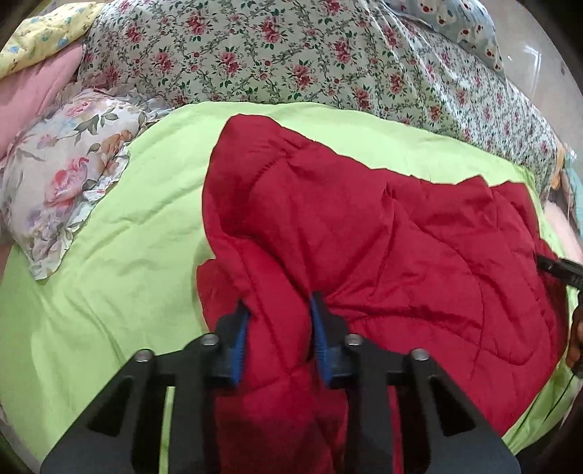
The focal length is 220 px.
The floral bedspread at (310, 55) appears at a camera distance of 32.6 cm.
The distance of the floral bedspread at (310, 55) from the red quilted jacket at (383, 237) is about 40.2 cm.
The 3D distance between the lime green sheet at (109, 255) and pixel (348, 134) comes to 42.0 cm.
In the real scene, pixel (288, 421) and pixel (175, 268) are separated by 18.6 cm, point to point.
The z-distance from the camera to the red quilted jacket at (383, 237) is 13.6 cm.
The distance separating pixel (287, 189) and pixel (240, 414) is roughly 12.9 cm.
